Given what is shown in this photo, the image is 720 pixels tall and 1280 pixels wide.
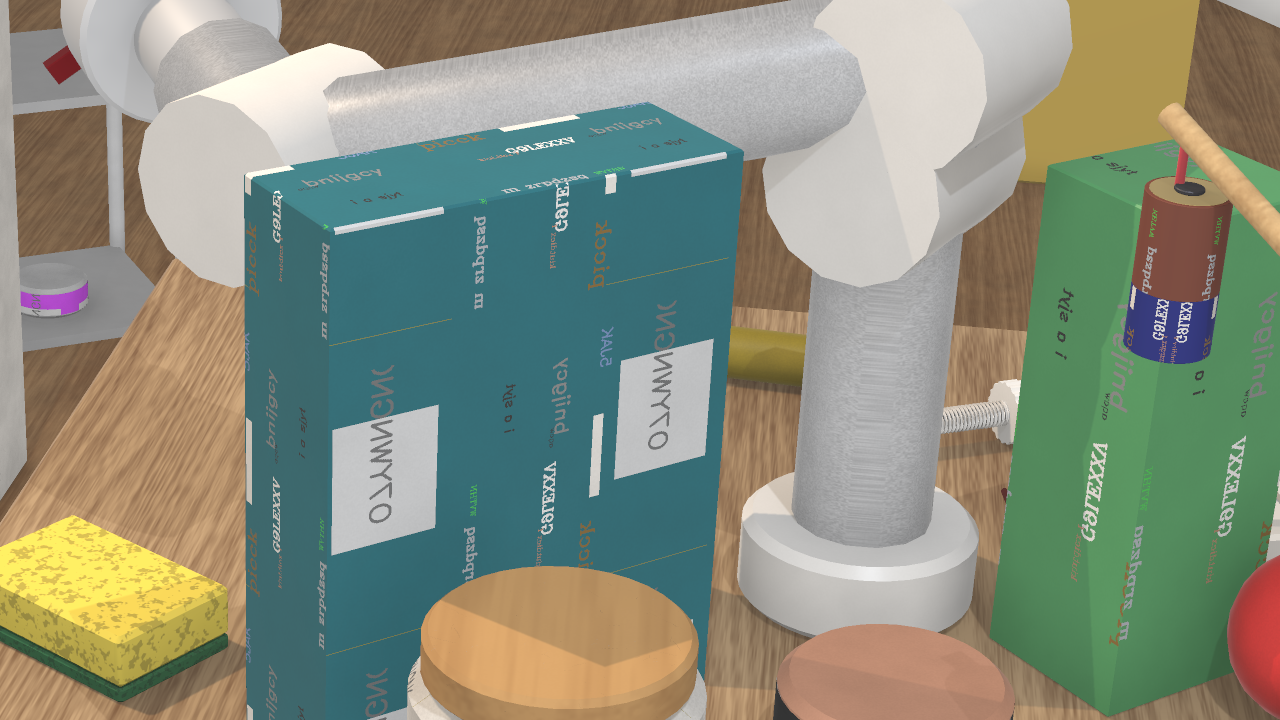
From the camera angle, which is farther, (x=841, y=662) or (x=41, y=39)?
(x=41, y=39)

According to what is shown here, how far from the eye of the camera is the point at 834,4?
974 millimetres

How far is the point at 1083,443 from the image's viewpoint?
1006 mm

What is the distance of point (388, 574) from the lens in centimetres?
86.0

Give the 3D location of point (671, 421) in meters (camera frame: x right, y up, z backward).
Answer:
(0.010, -0.020, -0.907)

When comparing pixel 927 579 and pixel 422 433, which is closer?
pixel 422 433

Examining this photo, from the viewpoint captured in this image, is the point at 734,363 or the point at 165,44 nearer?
the point at 165,44

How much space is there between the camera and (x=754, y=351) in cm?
126.7

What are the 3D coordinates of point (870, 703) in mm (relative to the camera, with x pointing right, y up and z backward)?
(81, -120, -957)

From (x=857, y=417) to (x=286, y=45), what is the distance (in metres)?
3.060

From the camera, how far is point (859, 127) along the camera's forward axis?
98.5 cm

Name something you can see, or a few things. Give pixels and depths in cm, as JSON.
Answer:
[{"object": "battery", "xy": [1177, 270], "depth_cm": 79.7}]

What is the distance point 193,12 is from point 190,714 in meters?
0.277

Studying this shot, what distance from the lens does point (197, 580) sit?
1026mm

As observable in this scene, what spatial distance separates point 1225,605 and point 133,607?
0.411 meters

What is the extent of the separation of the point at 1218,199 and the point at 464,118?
30.2cm

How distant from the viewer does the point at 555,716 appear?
772 millimetres

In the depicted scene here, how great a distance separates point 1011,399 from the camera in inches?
48.22
